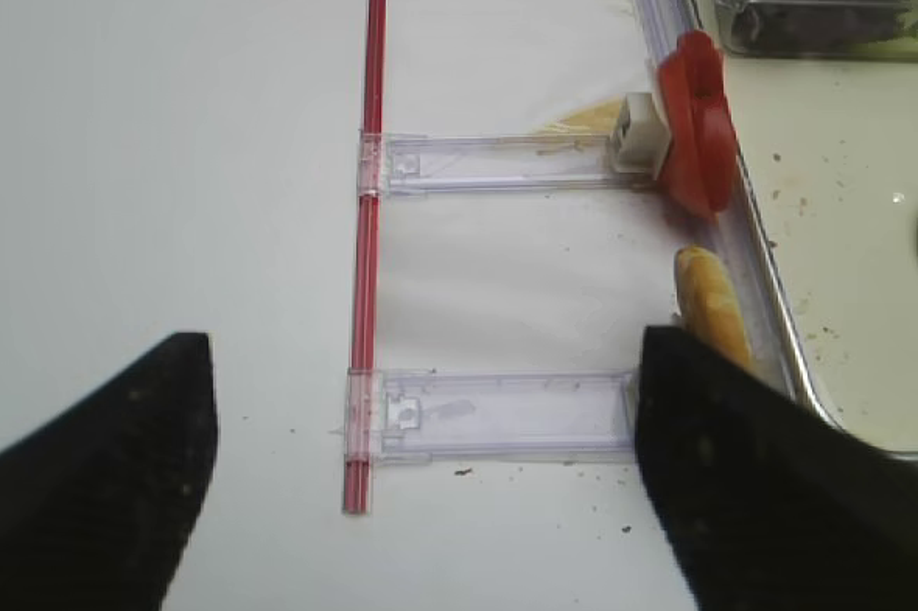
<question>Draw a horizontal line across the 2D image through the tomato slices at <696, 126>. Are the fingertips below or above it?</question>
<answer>below</answer>
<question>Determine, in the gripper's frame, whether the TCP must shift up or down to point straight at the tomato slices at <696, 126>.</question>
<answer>down</answer>
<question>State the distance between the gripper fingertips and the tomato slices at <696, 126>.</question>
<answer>0.261 m</answer>
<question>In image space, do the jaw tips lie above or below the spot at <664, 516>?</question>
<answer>above</answer>
